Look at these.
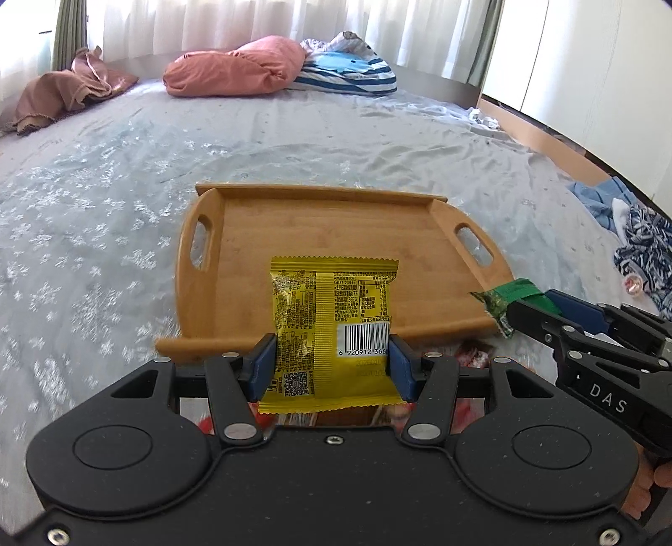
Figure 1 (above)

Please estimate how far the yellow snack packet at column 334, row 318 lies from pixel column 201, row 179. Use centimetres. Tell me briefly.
Close to 38.0cm.
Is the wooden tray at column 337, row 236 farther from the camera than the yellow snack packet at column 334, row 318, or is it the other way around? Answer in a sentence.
The wooden tray, it's more distant.
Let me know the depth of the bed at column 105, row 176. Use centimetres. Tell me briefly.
Somewhere near 40.3cm.
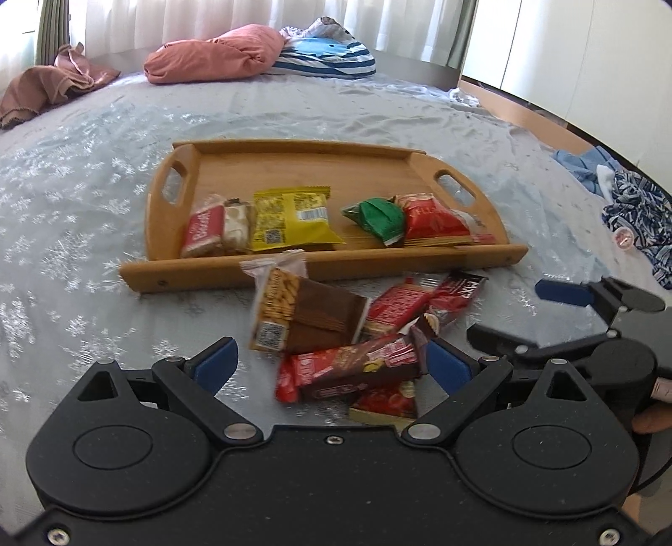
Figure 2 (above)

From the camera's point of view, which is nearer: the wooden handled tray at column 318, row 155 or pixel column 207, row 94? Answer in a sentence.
It's the wooden handled tray at column 318, row 155.
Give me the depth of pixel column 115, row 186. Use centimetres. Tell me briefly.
About 28.6cm from the camera.
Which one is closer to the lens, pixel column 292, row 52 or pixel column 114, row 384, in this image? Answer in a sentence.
Pixel column 114, row 384 is in front.
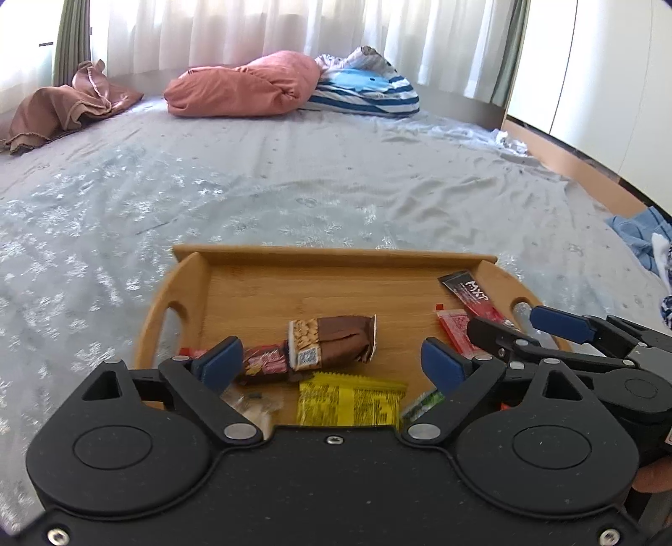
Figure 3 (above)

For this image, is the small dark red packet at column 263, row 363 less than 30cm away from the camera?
yes
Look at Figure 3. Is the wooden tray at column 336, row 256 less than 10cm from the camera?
no
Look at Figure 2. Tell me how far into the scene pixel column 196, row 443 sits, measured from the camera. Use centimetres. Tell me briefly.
Estimated at 5.2cm.
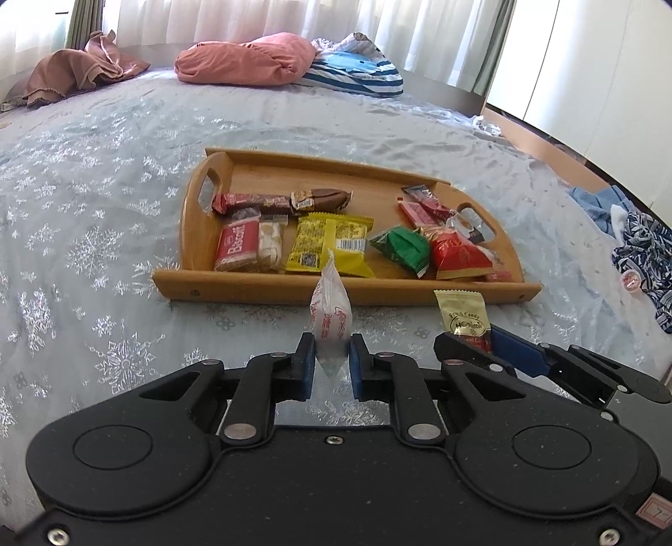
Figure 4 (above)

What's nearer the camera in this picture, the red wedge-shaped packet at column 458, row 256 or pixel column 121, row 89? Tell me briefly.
Looks like the red wedge-shaped packet at column 458, row 256.
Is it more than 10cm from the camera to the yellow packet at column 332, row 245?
yes
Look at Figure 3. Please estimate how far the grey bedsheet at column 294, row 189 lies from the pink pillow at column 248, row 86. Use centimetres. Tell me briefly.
roughly 58.9cm
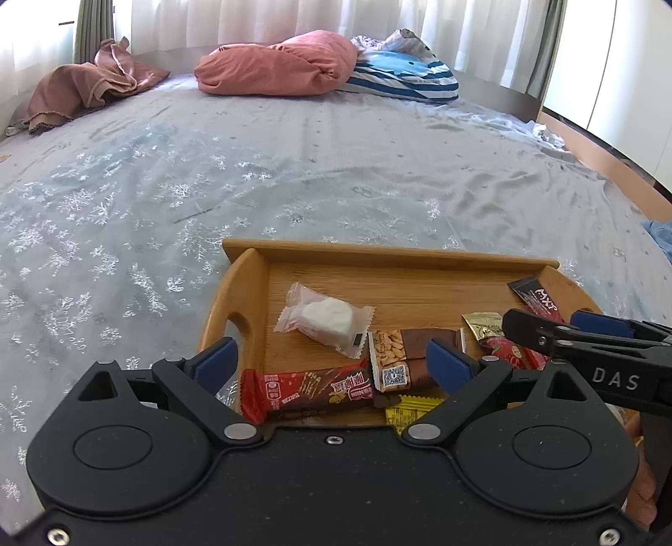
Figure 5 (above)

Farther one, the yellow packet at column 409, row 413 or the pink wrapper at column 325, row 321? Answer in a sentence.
It would be the pink wrapper.
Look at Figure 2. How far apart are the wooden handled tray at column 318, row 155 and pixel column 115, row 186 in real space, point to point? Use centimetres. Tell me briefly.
Best guess: 27.2cm.
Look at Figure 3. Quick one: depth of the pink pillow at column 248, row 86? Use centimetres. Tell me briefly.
Roughly 81.4cm.
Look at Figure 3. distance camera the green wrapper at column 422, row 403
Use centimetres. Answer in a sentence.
I'd say 19.7cm.
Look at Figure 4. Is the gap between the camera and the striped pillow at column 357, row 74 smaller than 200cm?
yes
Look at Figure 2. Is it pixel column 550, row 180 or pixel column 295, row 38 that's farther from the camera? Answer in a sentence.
Pixel column 295, row 38 is the more distant one.
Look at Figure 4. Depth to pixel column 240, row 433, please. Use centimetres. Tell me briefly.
Estimated at 5.8cm.
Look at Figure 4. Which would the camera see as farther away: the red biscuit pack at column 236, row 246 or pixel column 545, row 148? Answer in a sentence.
Pixel column 545, row 148 is the more distant one.
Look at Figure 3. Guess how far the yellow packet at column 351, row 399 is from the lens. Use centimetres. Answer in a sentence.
That's 19.1cm.
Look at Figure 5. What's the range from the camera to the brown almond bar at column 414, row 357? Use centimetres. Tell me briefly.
Depth: 19.9cm.
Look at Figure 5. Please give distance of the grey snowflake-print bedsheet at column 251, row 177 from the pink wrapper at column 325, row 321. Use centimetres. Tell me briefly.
About 25.2cm apart.
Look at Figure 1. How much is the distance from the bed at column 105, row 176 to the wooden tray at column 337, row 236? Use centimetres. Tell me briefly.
Approximately 40.1cm.
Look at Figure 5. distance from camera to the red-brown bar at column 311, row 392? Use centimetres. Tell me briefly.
Roughly 17.1cm from the viewpoint.
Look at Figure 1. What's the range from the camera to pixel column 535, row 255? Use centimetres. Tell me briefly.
Close to 43.9cm.
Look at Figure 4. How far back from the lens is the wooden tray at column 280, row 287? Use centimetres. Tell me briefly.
Roughly 22.0cm from the viewpoint.
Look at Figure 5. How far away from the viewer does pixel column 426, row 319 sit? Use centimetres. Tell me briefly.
24.7cm.
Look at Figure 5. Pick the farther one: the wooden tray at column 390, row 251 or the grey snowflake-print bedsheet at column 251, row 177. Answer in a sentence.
The grey snowflake-print bedsheet is the more distant one.
